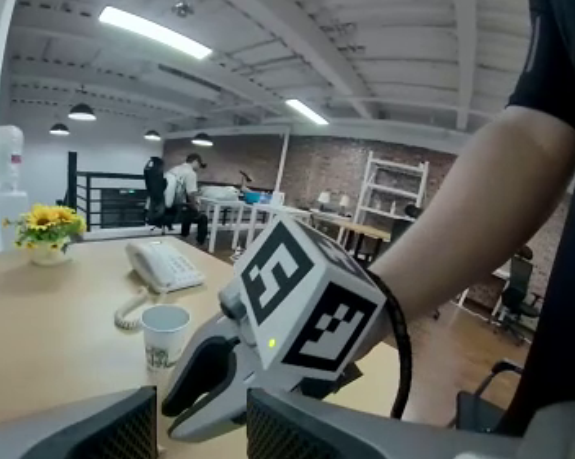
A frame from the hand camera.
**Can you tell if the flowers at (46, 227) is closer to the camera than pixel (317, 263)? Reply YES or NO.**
NO

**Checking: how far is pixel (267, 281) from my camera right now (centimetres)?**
14.7

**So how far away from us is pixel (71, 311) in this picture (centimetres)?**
33.7

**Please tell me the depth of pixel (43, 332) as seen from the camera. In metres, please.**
0.255

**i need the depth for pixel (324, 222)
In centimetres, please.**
520.3

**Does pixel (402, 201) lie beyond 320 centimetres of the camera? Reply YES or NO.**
YES

